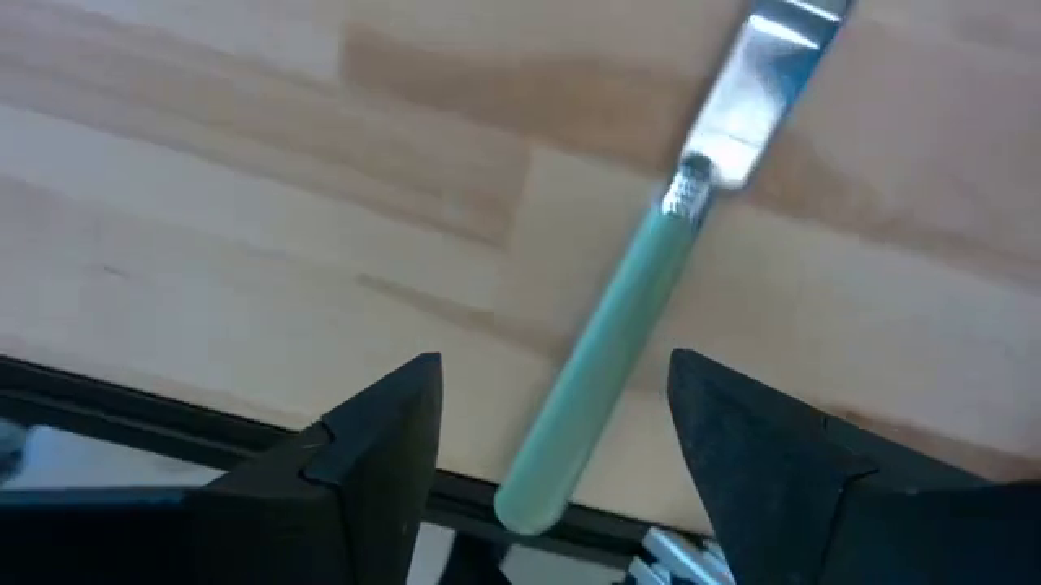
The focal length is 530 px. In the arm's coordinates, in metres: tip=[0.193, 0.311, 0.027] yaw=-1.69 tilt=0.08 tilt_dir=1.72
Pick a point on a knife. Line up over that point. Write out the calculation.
Knife: at (627, 332)
Spot straight below the gripper: (568, 304)
Offset right in the image ≈ 0.016 m
Offset up in the image ≈ -0.005 m
Image right, in the arm's axes = (cos(yaw), sin(yaw)) = (cos(-1.69), sin(-1.69)) = (-0.119, -0.993)
Image up, in the arm's axes = (-sin(yaw), cos(yaw)) = (0.993, -0.119)
Move = offset right × image right + offset up × image up = 0.016 × (-0.119, -0.993) + (-0.005) × (0.993, -0.119) = (-0.007, -0.015) m
Goal = tip + move = (0.193, 0.311) + (-0.007, -0.015) = (0.186, 0.296) m
Distance to move = √((-0.007)² + (-0.015)²) = 0.017 m
Lined up before the move (within 0.02 m)? 0.017 < 0.02, so yes
